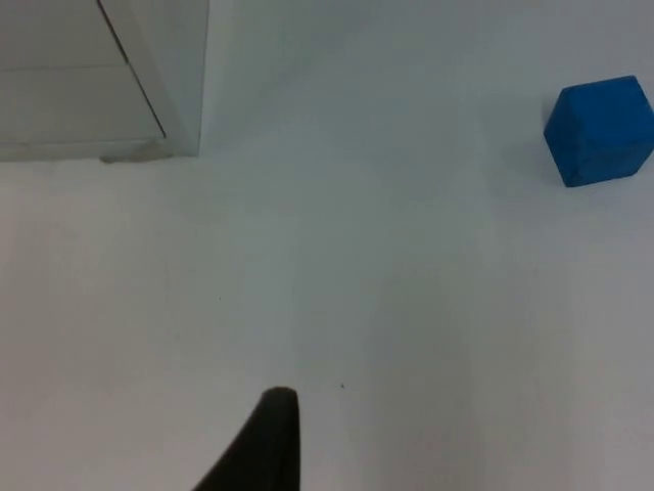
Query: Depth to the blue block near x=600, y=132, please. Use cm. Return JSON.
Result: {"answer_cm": 39.5}
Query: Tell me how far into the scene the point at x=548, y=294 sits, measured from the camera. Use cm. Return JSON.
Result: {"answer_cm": 40.9}
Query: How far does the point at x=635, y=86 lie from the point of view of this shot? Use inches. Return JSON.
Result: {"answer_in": 16.0}
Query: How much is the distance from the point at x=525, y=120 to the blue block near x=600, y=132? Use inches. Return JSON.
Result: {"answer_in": 3.0}
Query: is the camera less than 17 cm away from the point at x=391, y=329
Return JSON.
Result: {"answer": false}
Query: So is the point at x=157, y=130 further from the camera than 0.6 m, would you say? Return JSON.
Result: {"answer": false}
